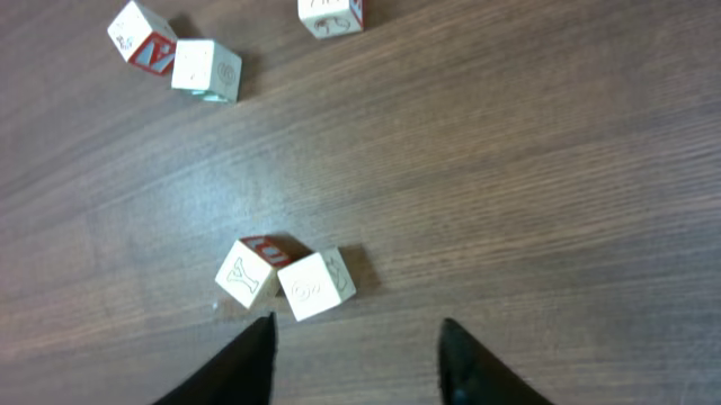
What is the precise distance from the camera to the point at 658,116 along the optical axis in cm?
17.7

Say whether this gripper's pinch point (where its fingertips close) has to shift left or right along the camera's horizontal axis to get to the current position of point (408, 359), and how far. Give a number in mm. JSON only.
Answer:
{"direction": "right", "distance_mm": 30}

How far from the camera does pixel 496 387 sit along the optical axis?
0.06 m

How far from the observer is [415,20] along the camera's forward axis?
0.21 meters

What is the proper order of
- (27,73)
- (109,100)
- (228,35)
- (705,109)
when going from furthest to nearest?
(27,73) → (109,100) → (228,35) → (705,109)

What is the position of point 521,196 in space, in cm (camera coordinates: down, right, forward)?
(-0.3, 8.8, 19.6)

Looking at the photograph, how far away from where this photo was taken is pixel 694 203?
172 mm

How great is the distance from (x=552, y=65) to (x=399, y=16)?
0.298 ft

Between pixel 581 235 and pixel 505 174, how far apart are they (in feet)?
0.16

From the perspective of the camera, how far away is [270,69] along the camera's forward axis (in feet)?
0.80

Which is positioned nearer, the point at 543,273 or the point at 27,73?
the point at 543,273

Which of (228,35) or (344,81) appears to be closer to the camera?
(344,81)

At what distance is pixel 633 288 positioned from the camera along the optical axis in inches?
7.05

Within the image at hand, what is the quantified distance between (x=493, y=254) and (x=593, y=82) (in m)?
0.10

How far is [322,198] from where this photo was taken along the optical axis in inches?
9.05

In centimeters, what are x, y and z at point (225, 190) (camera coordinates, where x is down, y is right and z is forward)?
(-0.8, -9.0, 25.2)

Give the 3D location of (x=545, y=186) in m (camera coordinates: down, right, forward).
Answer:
(-0.008, 0.100, 0.192)

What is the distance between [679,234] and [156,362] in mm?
334

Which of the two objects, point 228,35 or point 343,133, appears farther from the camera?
point 228,35

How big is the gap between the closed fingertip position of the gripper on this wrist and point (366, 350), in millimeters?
136

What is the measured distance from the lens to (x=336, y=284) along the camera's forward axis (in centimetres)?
19.9

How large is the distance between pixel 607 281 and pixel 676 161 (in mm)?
67

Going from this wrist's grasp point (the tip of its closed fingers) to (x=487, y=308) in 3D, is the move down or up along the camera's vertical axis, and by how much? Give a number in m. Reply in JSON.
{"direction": "down", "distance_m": 0.024}

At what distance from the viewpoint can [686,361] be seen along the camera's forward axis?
6.78 inches

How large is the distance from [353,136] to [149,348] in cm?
21.7

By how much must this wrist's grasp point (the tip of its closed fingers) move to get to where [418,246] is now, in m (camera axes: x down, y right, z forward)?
(-0.009, 0.036, 0.117)

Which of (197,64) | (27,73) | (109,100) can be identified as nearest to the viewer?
(197,64)
